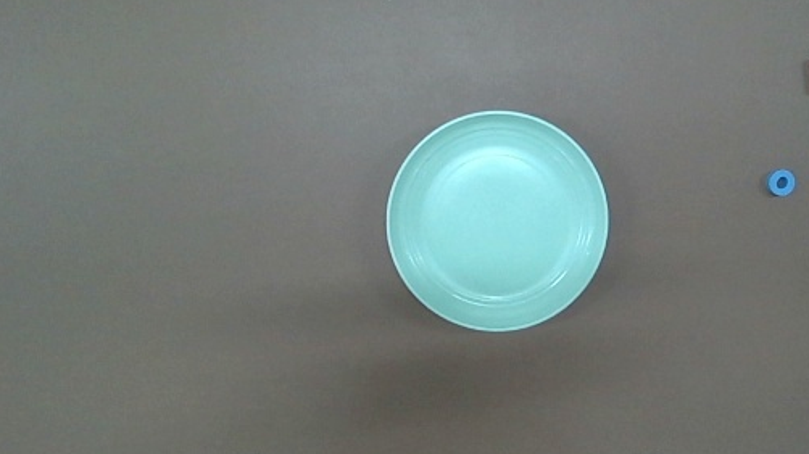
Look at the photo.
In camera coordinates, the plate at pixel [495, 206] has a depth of 22.6 in.
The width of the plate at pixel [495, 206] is 7.7 in.
